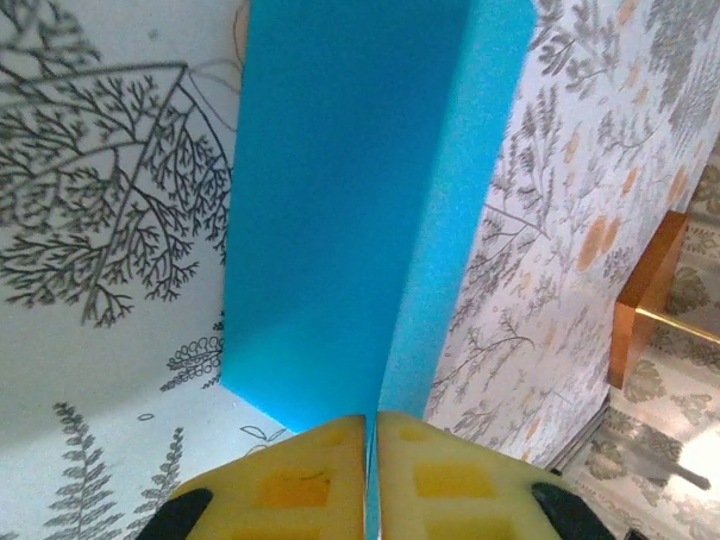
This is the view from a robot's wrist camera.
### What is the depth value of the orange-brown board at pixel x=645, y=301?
It's roughly 44.3 centimeters from the lens.

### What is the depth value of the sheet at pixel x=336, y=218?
It's roughly 8.5 centimeters from the lens.

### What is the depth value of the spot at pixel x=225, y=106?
It's roughly 8.5 centimeters from the lens.

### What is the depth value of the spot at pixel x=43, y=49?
It's roughly 6.3 centimeters from the lens.

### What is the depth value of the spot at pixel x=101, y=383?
It's roughly 8.8 centimeters from the lens.

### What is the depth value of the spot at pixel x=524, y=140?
It's roughly 17.7 centimeters from the lens.

